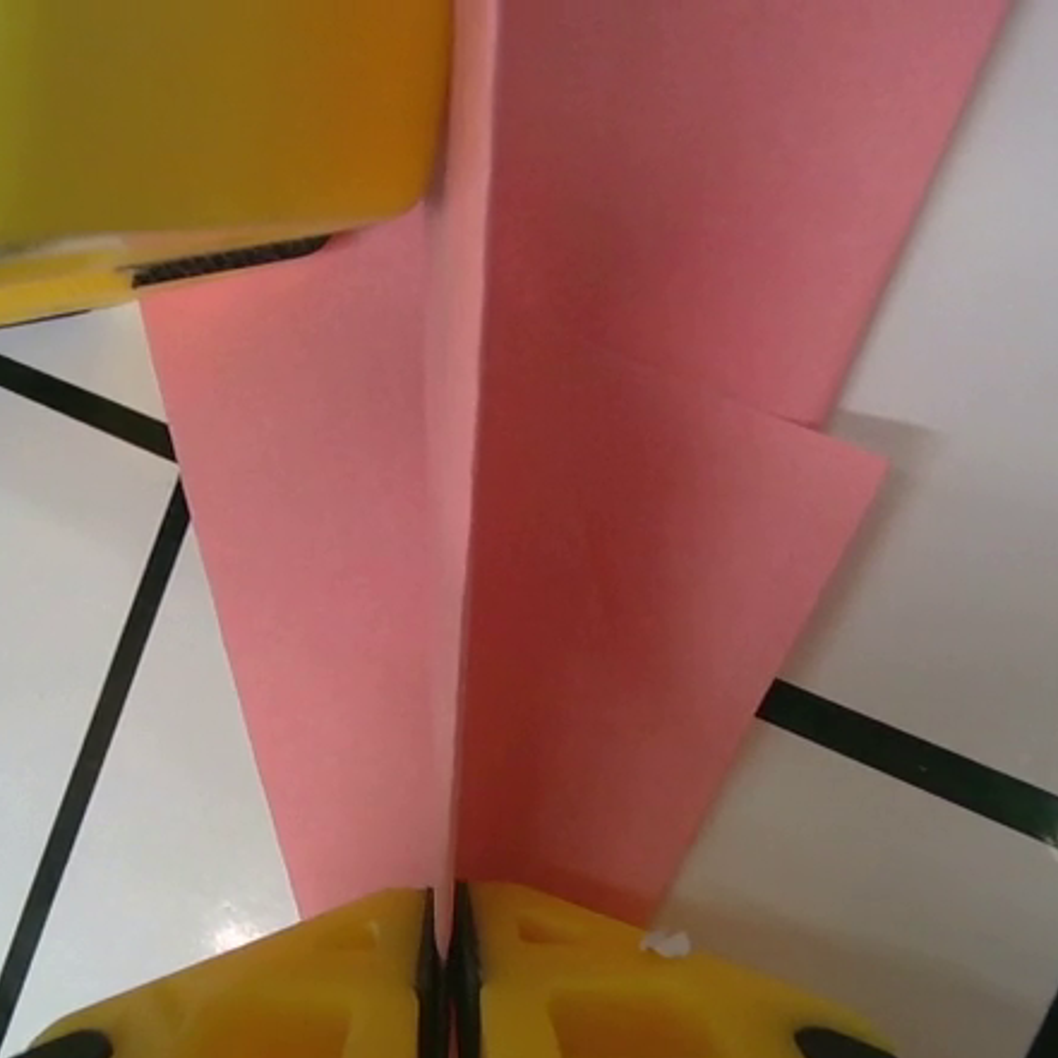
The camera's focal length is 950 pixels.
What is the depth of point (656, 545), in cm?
9.1
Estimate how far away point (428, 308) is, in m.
0.101
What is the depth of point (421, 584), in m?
0.100
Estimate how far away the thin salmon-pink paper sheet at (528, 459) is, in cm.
10.1
